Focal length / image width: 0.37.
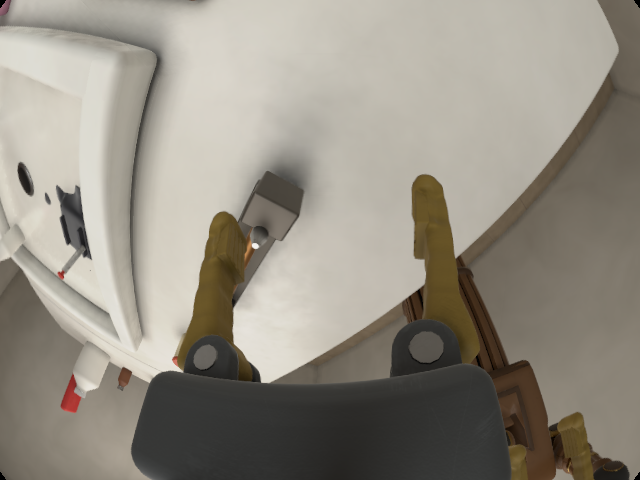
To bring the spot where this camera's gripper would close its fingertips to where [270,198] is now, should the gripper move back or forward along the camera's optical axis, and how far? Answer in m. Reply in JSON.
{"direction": "forward", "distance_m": 0.054}

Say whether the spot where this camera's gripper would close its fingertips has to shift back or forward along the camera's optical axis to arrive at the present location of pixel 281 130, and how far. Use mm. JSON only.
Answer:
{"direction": "forward", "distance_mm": 80}

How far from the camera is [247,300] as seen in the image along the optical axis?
15.27 inches

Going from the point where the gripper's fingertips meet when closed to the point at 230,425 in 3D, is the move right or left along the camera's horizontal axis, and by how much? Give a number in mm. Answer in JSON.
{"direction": "left", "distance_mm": 19}

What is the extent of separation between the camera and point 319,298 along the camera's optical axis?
374mm

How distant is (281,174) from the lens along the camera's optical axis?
0.803 ft

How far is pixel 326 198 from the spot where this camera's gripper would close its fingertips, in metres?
0.13

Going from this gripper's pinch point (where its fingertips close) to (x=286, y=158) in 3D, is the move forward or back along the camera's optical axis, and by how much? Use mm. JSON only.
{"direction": "forward", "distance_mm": 98}

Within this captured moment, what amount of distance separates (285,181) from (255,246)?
71 millimetres

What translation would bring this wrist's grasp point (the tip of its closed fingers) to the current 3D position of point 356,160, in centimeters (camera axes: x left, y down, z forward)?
(-3.6, -6.5, 9.7)

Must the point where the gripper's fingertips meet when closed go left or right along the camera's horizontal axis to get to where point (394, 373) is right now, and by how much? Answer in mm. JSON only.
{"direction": "right", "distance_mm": 16}

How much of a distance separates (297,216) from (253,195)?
40 millimetres

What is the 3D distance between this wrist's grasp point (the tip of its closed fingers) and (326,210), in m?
0.14

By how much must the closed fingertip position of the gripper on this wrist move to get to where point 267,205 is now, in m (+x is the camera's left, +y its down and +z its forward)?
(0.044, -0.012, 0.056)

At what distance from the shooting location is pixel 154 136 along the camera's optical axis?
0.21 m

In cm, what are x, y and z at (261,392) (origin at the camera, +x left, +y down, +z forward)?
(1.2, 3.2, 4.2)

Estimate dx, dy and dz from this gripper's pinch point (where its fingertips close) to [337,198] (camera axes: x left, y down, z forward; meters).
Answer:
(-0.018, -0.030, 0.126)

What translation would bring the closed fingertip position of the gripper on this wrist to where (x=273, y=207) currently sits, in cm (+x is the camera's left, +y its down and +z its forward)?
(4.0, -1.1, 5.7)

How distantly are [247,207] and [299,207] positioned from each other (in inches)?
1.76

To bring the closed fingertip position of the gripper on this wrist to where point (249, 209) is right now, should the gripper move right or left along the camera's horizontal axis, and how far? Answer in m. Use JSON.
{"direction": "left", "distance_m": 0.061}
